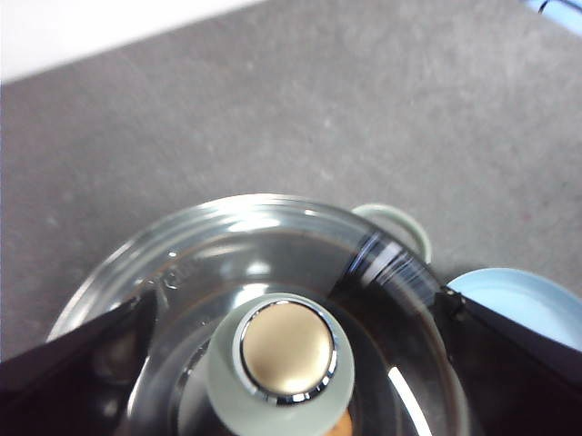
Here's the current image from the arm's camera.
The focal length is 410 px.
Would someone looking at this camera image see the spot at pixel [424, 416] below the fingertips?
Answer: yes
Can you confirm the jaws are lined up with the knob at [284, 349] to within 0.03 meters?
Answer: no
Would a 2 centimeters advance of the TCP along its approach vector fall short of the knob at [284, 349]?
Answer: yes
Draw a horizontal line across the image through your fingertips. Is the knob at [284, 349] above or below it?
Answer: below
